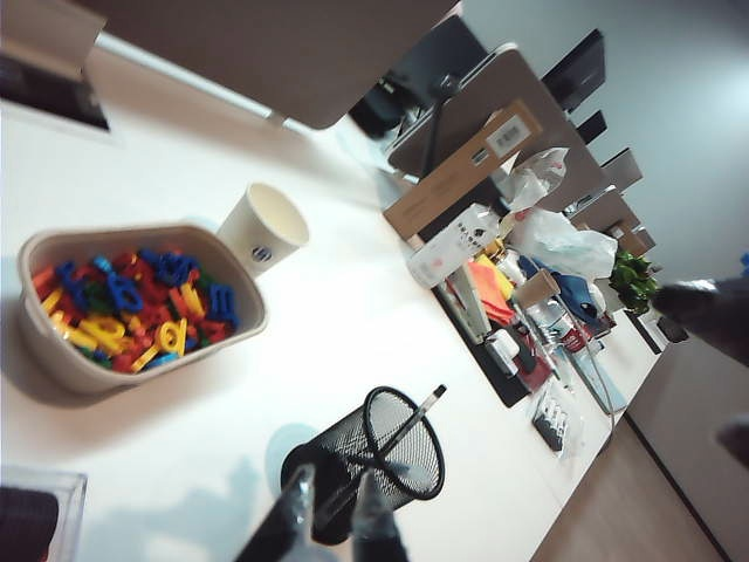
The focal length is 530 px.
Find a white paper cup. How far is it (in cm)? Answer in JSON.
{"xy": [263, 228], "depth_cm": 46.2}
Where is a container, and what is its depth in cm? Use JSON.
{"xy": [53, 246], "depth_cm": 33.7}
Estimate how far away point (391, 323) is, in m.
0.73
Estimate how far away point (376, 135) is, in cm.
123.5
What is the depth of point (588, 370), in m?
1.38
